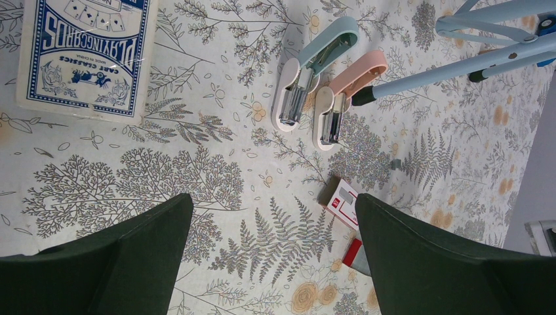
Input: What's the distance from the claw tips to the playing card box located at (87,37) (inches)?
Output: 5.8 inches
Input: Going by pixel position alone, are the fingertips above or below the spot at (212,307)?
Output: above
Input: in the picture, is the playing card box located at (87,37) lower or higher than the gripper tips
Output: higher
